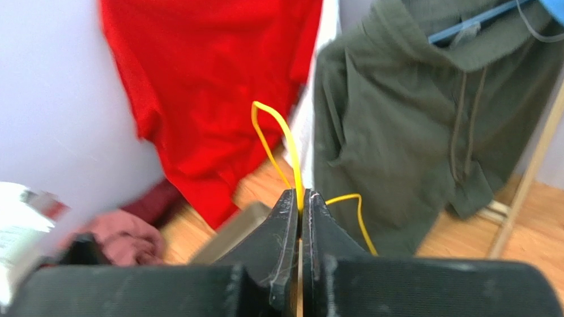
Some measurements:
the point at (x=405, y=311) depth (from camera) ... 0.031 m
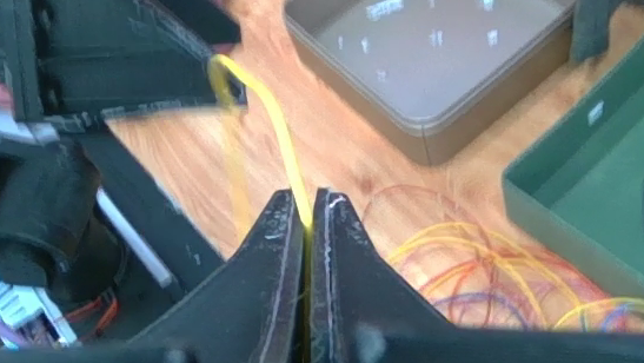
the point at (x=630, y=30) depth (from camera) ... 0.595 m
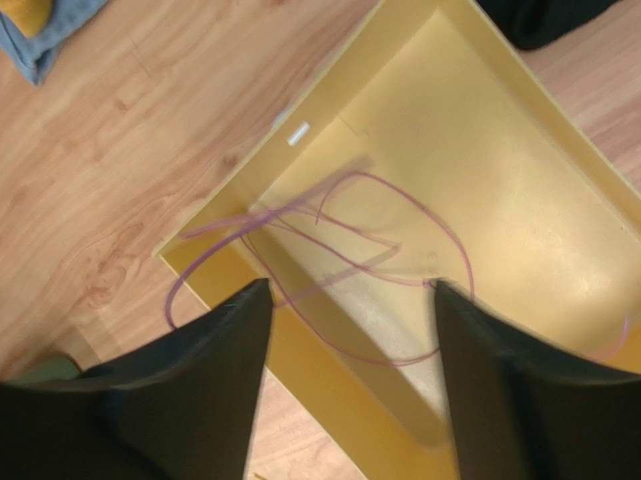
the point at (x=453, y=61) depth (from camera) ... 0.216 m
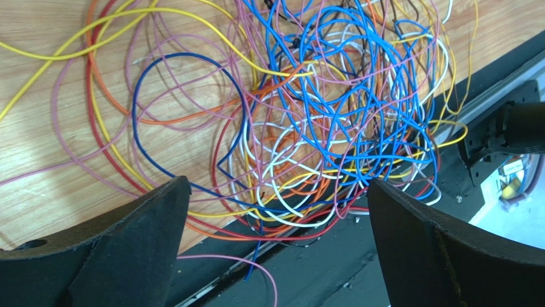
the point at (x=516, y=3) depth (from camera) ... 0.418 m
